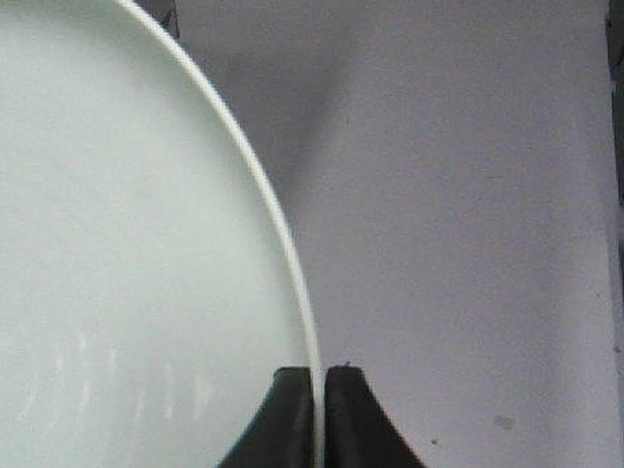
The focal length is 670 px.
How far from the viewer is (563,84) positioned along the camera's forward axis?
72.37 inches

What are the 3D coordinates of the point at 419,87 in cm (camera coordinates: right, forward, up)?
(29.2, 183.0, 40.1)

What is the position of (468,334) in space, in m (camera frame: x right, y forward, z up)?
(0.297, 1.270, -0.190)

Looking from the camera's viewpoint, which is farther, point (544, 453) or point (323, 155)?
point (323, 155)

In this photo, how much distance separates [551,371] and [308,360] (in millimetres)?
1199

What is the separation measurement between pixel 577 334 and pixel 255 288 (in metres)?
1.256

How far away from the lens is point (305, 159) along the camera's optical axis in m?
1.628

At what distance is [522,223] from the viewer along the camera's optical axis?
1477 millimetres

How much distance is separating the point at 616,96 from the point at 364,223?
0.798 m

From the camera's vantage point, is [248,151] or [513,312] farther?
[513,312]

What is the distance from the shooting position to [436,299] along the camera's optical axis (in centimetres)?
132.8

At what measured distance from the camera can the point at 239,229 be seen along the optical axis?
141 millimetres

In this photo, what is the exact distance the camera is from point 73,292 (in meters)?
0.154

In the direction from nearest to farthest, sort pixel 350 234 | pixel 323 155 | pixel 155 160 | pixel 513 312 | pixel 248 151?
pixel 248 151
pixel 155 160
pixel 513 312
pixel 350 234
pixel 323 155

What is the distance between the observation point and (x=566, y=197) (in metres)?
1.535

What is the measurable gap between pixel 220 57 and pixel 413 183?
73.3cm

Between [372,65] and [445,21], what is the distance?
1.116 ft

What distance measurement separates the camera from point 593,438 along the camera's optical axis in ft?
3.696

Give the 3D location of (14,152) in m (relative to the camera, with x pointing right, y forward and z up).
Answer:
(-0.069, 0.156, 0.019)

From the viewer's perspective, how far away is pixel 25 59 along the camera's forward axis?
154 millimetres

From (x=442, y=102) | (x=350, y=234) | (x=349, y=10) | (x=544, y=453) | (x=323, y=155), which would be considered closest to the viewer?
(x=544, y=453)

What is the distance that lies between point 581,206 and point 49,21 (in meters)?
1.518

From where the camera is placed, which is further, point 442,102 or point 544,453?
point 442,102
